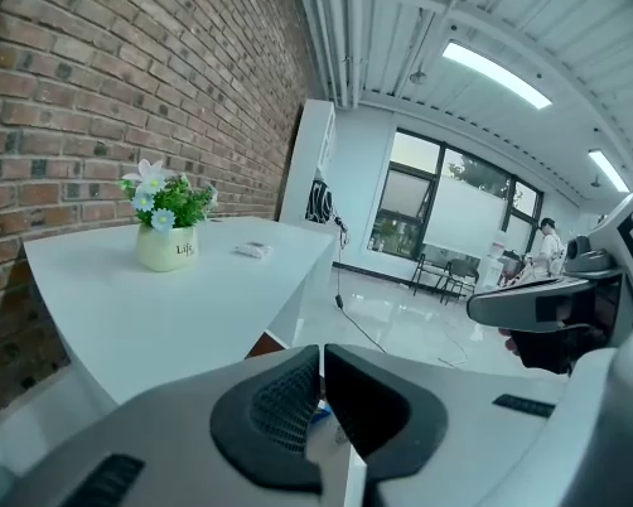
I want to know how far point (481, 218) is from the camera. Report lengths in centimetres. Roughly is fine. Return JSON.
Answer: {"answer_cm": 281}
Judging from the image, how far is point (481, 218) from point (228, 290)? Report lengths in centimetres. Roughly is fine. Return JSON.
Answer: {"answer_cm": 407}
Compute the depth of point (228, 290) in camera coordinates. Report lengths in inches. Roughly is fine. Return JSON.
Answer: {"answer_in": 12}
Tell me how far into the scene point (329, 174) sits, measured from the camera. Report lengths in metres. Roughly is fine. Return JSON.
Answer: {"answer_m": 2.67}
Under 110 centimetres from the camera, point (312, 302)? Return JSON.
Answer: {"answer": false}
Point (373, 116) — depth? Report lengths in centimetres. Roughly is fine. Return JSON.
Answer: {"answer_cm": 252}
